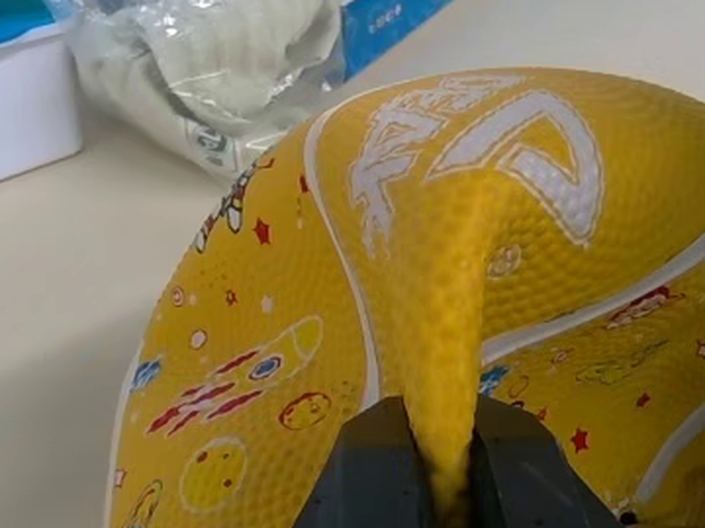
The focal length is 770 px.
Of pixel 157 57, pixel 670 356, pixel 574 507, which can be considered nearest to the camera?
pixel 574 507

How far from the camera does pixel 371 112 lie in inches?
5.27

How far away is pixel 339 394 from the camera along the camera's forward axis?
0.398ft

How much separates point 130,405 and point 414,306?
0.11 m

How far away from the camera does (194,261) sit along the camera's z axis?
0.17 m

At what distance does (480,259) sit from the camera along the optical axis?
85mm

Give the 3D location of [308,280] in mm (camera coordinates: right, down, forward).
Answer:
(-8, 3, 140)

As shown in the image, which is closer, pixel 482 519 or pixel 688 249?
pixel 482 519

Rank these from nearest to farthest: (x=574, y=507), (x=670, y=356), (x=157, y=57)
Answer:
1. (x=574, y=507)
2. (x=670, y=356)
3. (x=157, y=57)

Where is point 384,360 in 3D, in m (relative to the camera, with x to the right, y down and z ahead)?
(0.005, 0.014, 0.108)

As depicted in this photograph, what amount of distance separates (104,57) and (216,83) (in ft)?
0.15

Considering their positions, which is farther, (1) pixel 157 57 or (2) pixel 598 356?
(1) pixel 157 57

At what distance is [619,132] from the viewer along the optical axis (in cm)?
11.6

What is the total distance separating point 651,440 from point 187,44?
0.780 ft

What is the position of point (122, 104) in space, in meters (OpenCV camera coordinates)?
(-0.097, -0.066, 0.327)

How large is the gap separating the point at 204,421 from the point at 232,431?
0.41 inches

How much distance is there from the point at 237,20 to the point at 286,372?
22.1cm

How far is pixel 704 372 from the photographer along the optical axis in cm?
14.9

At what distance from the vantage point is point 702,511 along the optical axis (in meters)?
0.15

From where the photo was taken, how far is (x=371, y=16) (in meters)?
0.41

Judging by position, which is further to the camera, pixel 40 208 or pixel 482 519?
pixel 40 208

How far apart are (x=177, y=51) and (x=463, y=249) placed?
0.828 feet

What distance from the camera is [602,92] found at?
12.1 centimetres
